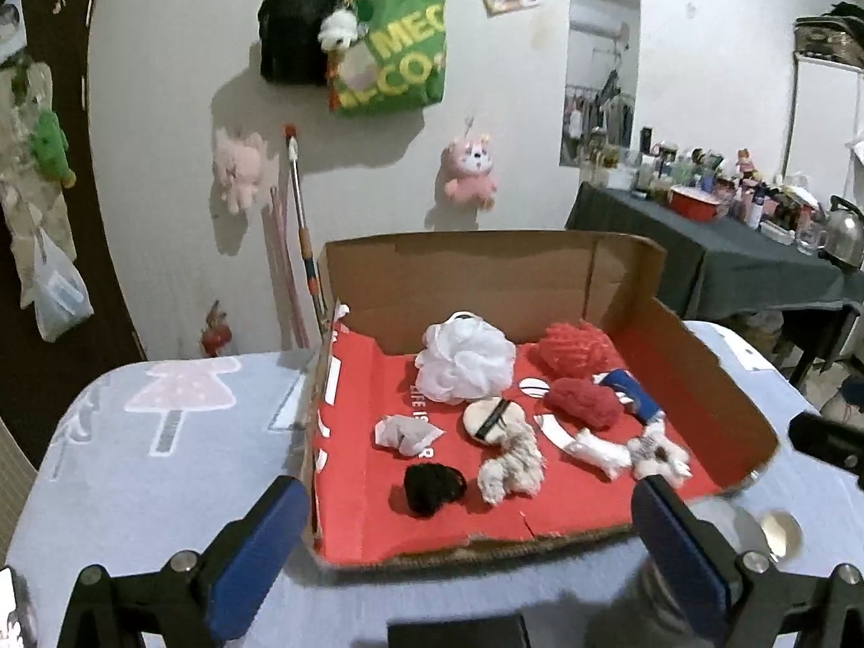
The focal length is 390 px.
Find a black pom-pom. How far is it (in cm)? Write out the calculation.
Position in the image: (430, 483)
Endpoints: (434, 463), (434, 513)
Apparent span = 513 − 463 = 50 px
True span ≈ 3.6 cm
Depth = focal length × true span ÷ apparent span = 390 × 3.6 ÷ 50 = 28.1 cm
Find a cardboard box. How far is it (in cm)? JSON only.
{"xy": [526, 281], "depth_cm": 41.4}
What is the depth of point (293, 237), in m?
1.20
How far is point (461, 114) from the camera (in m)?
1.09
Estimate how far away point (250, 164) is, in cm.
96.0
